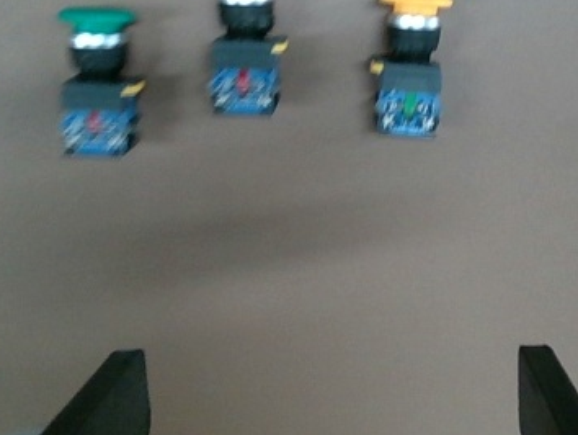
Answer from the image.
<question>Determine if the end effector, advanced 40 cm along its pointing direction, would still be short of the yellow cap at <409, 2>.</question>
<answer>no</answer>
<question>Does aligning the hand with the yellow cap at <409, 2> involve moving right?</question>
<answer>yes</answer>
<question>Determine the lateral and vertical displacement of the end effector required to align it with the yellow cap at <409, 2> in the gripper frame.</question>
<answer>3.1 cm right, 10.6 cm up</answer>
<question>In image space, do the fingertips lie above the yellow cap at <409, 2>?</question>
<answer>no</answer>
